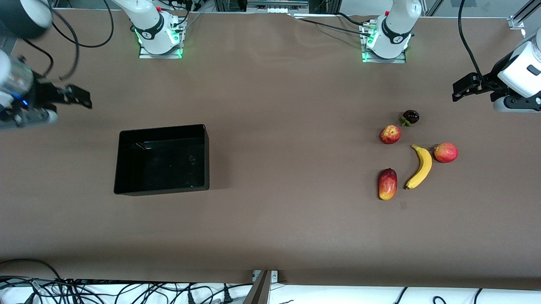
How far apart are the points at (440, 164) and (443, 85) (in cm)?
36.6
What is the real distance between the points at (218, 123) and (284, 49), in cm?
46.2
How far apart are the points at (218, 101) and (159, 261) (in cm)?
66.6
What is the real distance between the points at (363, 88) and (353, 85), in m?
0.048
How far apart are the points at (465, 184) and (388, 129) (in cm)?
36.6
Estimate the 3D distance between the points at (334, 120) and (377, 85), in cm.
25.9
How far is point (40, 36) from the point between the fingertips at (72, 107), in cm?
28.1
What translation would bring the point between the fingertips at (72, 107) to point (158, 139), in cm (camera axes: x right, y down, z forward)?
7.5, 7.1, 38.6
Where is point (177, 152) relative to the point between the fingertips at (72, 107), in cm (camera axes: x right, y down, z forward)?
15.7, 12.3, 37.1
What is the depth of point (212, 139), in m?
1.130
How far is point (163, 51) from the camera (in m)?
1.270
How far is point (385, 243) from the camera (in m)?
1.000
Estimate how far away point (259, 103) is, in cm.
118.6
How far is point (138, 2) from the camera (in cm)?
103.4
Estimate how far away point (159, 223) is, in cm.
102.0
